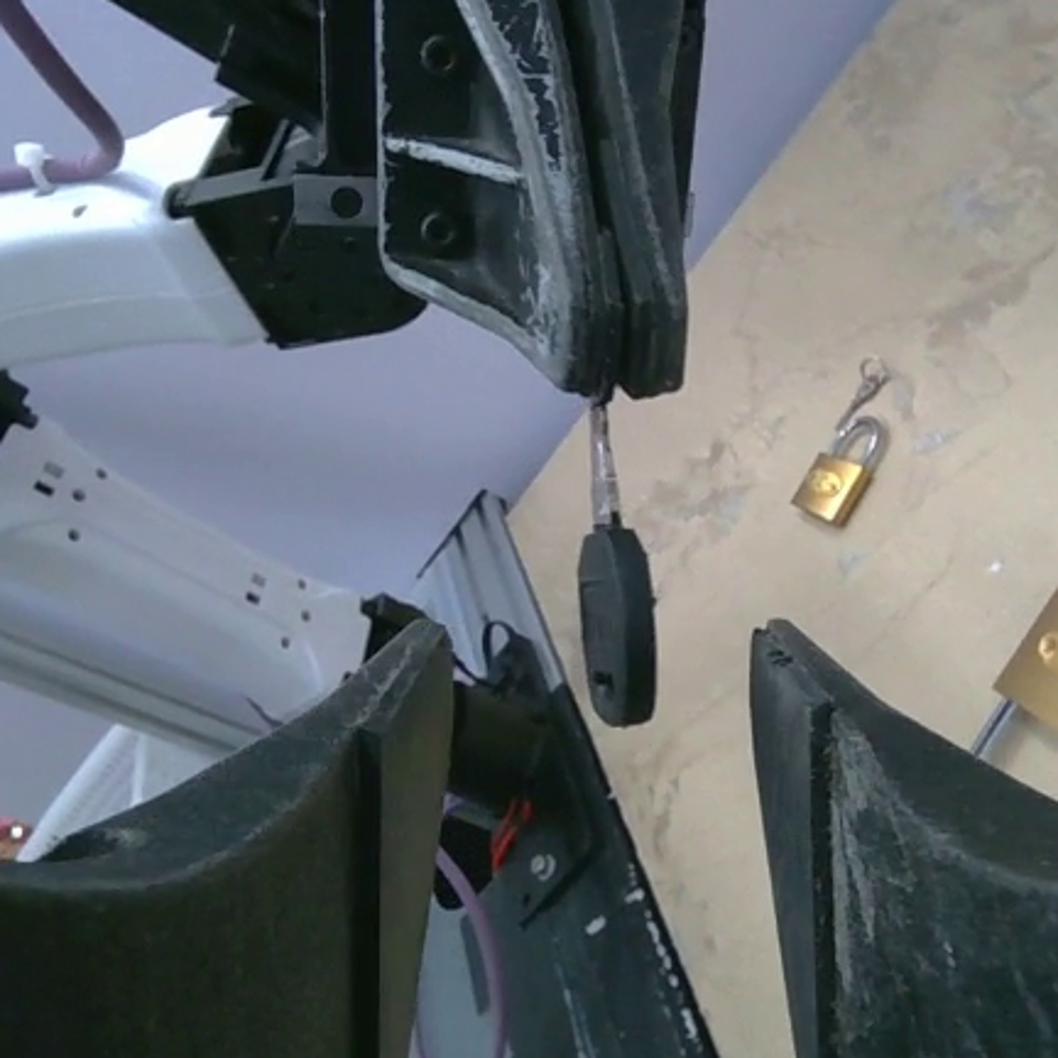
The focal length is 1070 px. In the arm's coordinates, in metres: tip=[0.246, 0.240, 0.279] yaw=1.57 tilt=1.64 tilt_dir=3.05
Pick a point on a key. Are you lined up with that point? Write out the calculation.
Key: at (615, 586)
Where the gripper would land if lowered straight down: (601, 637)
Offset right in the image ≈ 0.007 m
Offset up in the image ≈ 0.003 m
Image right, in the arm's axes = (cos(yaw), sin(yaw)) = (cos(1.57), sin(1.57)) = (0.001, 1.000)
Image up, in the arm's axes = (-sin(yaw), cos(yaw)) = (-1.000, 0.001)
Move = offset right · image right + offset up · image up = 0.007 · (0.001, 1.000) + 0.003 · (-1.000, 0.001) = (-0.003, 0.007) m
New position = tip + move = (0.246, 0.240) + (-0.003, 0.007) = (0.243, 0.247) m
Length of the move = √((-0.003)² + 0.007²) = 0.008 m
Lined up (within 0.02 m)? 0.008 < 0.02, so yes
